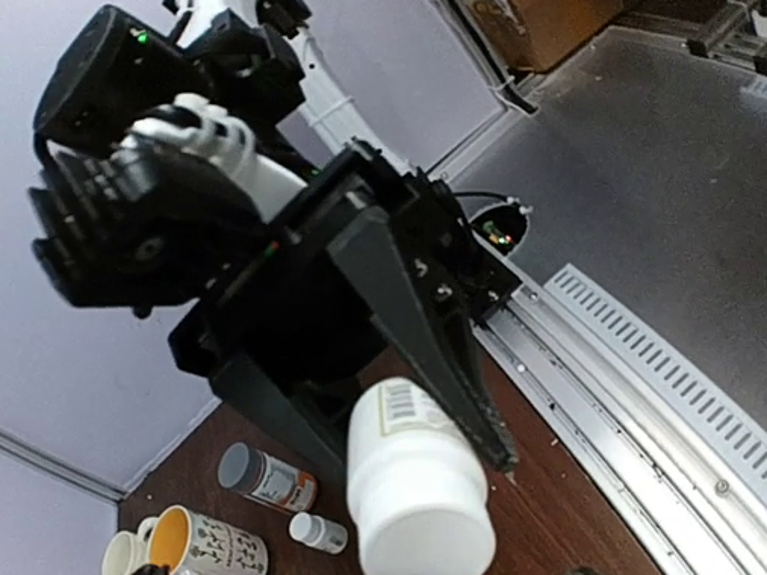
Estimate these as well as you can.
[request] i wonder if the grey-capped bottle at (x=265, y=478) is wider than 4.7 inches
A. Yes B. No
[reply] B.
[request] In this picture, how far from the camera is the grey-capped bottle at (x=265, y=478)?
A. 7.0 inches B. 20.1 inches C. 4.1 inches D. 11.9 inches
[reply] B.
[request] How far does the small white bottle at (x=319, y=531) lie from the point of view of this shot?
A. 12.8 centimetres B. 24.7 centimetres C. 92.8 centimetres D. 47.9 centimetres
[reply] D.
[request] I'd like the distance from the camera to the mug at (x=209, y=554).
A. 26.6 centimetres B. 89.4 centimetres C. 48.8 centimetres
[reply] C.
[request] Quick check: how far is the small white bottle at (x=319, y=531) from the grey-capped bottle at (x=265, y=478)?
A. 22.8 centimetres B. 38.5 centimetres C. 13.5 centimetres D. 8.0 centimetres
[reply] D.
